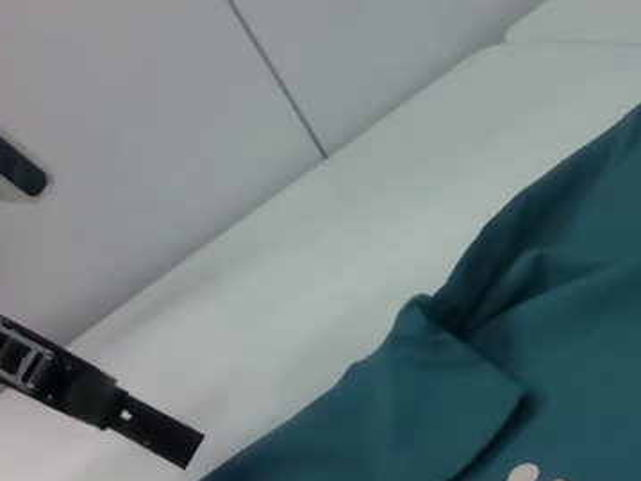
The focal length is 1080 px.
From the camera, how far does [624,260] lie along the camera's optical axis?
19.77 inches

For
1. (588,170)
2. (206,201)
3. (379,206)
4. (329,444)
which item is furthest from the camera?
(206,201)

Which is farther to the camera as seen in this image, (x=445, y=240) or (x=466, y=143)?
(x=466, y=143)

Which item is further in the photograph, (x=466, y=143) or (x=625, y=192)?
(x=466, y=143)

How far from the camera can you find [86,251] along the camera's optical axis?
875 mm

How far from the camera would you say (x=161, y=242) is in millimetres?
894

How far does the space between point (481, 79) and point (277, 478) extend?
46.1 centimetres

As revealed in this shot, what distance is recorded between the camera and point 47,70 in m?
0.831

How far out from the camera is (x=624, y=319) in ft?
1.550

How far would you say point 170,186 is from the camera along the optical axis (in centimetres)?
88.7

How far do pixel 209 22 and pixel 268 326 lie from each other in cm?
29.3

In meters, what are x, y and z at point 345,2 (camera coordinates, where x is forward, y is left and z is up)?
(0.906, -0.021, 0.199)

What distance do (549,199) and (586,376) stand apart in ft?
0.543

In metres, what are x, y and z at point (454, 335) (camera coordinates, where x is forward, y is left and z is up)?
(0.531, -0.066, -0.047)

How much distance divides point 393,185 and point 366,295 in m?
0.152

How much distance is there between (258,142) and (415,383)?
0.441 metres

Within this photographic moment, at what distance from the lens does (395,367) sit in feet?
1.695

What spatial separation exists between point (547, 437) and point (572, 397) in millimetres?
22

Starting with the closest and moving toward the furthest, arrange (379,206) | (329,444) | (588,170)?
1. (329,444)
2. (588,170)
3. (379,206)

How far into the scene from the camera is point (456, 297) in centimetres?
54.2

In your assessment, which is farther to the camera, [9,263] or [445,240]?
[9,263]

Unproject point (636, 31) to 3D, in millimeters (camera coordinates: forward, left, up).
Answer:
(766, -228, 152)

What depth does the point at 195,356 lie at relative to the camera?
71.8 centimetres
